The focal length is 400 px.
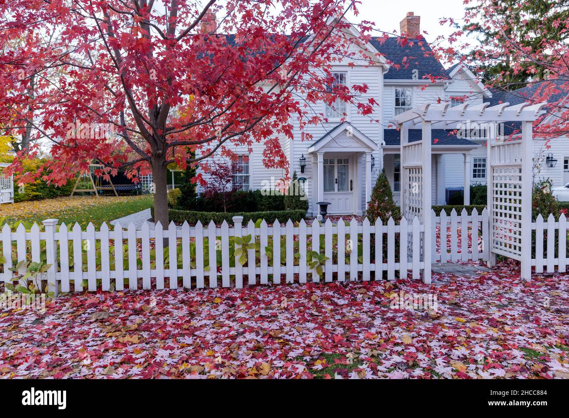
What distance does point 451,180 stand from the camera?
64.2 feet

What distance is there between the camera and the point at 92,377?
323 cm

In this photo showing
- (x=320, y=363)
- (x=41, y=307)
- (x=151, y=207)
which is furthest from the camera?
(x=151, y=207)

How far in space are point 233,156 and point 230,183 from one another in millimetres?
8436

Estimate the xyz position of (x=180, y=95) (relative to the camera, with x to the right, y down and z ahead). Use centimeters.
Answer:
(-137, -150, 520)

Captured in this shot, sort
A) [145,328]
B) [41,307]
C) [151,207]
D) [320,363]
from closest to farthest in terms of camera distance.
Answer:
[320,363] → [145,328] → [41,307] → [151,207]

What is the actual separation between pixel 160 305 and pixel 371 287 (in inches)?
116

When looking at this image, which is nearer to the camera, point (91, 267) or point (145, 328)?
point (145, 328)

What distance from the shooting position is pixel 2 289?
5.85 m

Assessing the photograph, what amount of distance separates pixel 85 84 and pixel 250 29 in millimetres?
2262

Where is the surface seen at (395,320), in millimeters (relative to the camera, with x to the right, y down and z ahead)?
(1258, 1268, 4488)

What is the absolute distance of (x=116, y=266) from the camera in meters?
5.68

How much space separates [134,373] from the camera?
329cm

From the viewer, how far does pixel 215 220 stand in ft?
41.9

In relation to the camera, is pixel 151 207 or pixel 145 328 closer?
pixel 145 328

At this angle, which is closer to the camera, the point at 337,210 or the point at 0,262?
the point at 0,262

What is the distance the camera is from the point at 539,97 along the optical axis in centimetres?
1294

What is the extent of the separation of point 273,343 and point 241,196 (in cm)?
1174

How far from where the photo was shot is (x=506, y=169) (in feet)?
22.8

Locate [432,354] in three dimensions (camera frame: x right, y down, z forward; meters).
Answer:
(1.34, 1.32, 3.59)

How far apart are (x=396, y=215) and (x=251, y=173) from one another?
11046 millimetres

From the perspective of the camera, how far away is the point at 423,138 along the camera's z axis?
609 centimetres

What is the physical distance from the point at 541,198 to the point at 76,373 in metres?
7.54
